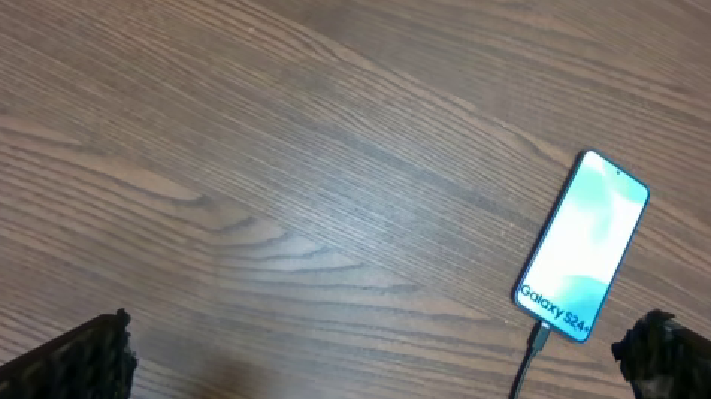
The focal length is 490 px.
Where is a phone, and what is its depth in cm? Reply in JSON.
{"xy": [566, 277], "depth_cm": 41.3}
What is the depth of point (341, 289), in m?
0.380
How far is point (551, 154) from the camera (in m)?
0.438
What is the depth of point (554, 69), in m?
0.454
